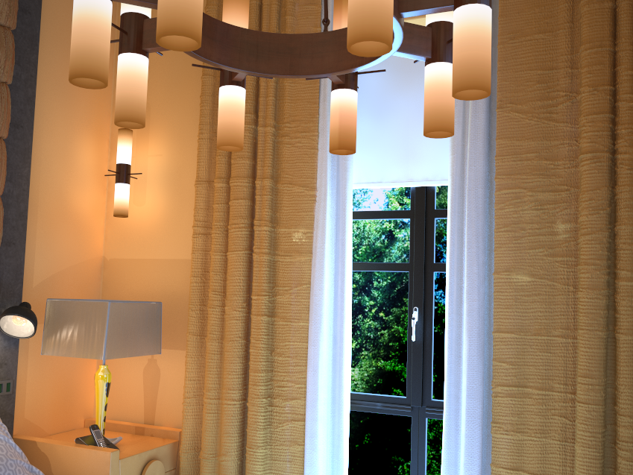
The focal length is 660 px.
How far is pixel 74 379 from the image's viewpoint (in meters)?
3.96

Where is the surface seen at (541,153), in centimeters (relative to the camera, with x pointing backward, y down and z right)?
(-315, -40, 106)

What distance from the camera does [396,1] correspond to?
159cm

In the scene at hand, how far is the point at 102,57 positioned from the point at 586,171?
2270 millimetres

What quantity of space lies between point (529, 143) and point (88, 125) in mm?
2615

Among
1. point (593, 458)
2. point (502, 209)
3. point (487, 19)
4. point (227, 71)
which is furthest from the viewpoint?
point (502, 209)

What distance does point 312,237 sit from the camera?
353cm

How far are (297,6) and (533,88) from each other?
137 centimetres

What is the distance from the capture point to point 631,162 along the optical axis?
2.94m

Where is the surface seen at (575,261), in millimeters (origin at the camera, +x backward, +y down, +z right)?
(-3058, 109, 1185)

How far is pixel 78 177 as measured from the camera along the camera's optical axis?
13.2 ft

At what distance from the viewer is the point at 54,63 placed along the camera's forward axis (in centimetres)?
382

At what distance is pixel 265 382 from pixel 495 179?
157 centimetres

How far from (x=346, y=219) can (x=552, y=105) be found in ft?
3.77

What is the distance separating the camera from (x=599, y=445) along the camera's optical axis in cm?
287

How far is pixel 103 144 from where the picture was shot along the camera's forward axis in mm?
4222

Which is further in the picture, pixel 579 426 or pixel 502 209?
pixel 502 209

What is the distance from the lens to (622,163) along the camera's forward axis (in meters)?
2.96

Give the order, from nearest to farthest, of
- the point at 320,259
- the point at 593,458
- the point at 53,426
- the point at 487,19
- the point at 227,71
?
the point at 487,19 → the point at 227,71 → the point at 593,458 → the point at 320,259 → the point at 53,426

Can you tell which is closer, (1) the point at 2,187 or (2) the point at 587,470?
(2) the point at 587,470

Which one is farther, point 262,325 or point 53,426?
point 53,426

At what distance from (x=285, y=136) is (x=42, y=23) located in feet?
5.09

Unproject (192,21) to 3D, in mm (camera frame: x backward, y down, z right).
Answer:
(-1241, -406, -233)
